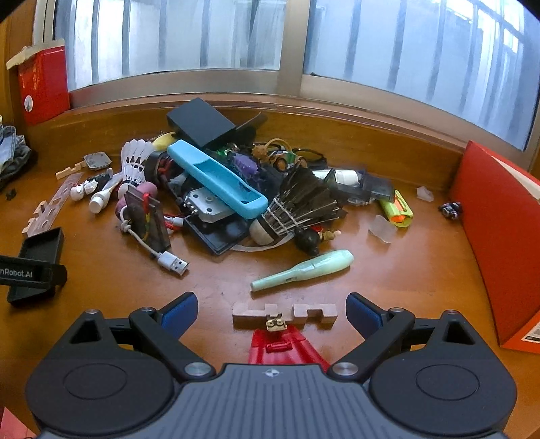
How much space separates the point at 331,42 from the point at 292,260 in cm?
53.9

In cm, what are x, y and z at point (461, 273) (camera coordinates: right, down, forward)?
(22.4, 4.4, 23.7)

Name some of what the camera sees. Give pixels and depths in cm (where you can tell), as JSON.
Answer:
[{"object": "wooden notched block", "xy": [287, 312], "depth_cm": 19.0}, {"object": "toy dart gun", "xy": [398, 208], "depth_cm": 30.0}, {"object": "red folder", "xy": [500, 236]}]

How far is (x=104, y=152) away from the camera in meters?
0.391

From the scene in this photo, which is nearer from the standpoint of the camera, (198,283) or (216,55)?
(198,283)

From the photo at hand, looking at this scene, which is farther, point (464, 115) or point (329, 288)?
point (464, 115)

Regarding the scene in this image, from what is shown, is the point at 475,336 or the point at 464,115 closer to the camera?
the point at 475,336

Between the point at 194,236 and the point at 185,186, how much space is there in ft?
0.220

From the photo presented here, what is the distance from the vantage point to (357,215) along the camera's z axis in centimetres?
30.1

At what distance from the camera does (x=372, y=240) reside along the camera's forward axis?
26.7 cm

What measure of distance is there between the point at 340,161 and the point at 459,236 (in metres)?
0.224

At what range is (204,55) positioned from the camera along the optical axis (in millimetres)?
489

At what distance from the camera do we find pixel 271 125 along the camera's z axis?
0.363 m

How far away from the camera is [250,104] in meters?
0.356

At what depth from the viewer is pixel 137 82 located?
17.01 inches

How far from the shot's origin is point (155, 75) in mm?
428

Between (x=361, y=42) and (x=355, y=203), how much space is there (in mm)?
454

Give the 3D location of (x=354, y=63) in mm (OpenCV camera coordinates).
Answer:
(196, -416, 484)
